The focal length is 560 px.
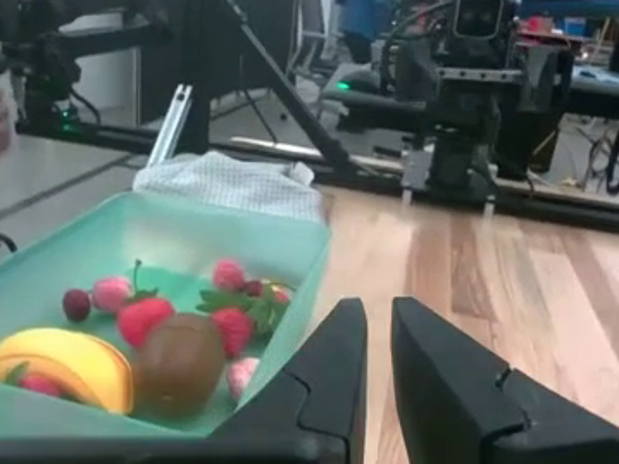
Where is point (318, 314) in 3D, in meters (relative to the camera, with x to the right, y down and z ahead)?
(0.007, 0.068, 0.461)

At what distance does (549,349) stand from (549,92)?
0.241 meters

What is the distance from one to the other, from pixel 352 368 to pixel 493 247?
23.27 inches

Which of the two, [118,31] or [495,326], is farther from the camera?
[118,31]

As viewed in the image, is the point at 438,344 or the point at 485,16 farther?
the point at 485,16

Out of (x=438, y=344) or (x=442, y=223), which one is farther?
(x=442, y=223)

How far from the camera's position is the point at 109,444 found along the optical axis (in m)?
0.035

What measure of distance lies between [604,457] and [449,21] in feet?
1.931

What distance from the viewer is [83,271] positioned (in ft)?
1.473

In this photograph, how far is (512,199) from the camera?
760 millimetres

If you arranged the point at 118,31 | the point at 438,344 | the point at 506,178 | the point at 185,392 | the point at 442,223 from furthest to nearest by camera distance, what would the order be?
the point at 506,178, the point at 118,31, the point at 442,223, the point at 185,392, the point at 438,344

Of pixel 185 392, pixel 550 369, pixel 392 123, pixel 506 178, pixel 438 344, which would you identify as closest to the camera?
pixel 438 344

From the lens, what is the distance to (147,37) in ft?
2.511

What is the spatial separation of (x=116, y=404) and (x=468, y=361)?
287 mm

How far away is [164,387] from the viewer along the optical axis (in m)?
0.316

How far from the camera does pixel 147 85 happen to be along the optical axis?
356.4 centimetres

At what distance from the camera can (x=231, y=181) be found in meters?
0.665

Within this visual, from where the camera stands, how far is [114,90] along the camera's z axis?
13.124 feet

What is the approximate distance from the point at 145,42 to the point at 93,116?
0.182 meters

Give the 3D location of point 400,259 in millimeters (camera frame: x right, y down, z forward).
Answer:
(94, 28, 574)

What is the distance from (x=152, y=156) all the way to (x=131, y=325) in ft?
1.292

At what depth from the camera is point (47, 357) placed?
32.6 centimetres

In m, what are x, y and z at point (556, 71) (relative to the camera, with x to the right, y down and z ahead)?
(0.237, -0.154, 0.526)
